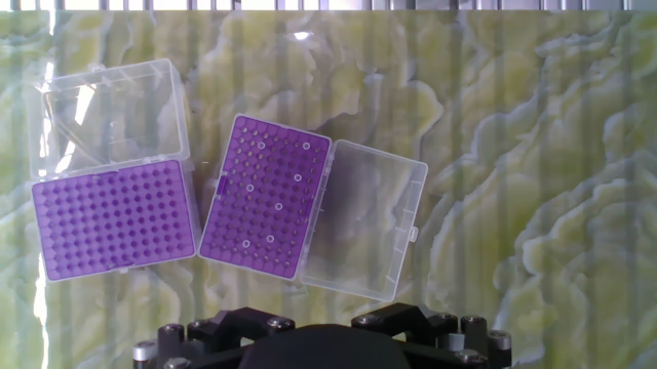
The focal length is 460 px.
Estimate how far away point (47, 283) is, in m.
0.418
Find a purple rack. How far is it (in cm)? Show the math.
Location: (272, 169)
Edges: (246, 267), (284, 127)
Apparent span = √((284 - 246)² + (267 - 127)²) = 145 px
Physical span ≈ 11.9 cm
Depth = focal length × physical span / apparent span = 460 × 11.9 / 145 = 37.8 cm
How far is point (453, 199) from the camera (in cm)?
42.6
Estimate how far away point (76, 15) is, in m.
0.419
